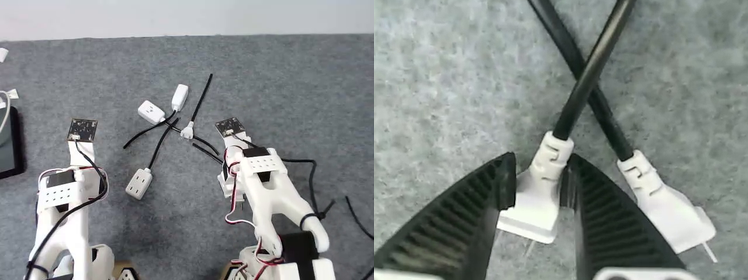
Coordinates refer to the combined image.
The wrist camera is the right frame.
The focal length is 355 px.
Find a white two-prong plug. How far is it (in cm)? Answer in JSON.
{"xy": [538, 195], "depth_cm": 12.4}
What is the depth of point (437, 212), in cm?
9.7
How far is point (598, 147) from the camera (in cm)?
13.0
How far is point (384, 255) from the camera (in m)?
0.082
